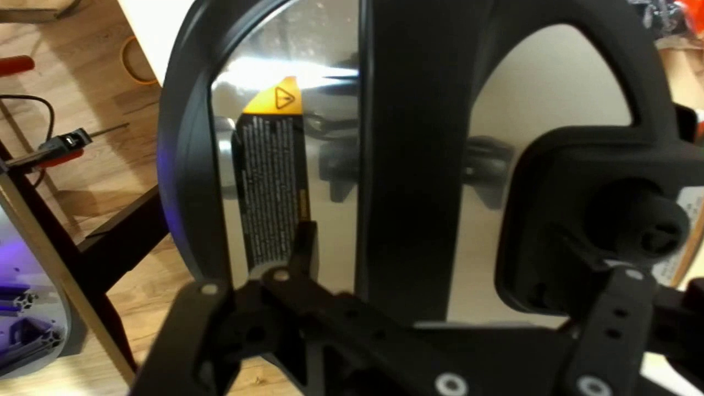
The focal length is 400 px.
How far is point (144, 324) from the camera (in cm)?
162.0
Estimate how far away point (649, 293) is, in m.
0.108
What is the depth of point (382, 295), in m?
0.183
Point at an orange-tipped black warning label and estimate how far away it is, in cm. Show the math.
Position in the image: (267, 136)
Endpoints: (235, 175), (306, 170)
Apparent size = √((306 - 235)² + (175 - 170)²) = 71 px
Real size ≈ 3.4 cm
Distance from the camera = focal length · real size / apparent size = 400 · 3.4 / 71 = 19.2 cm
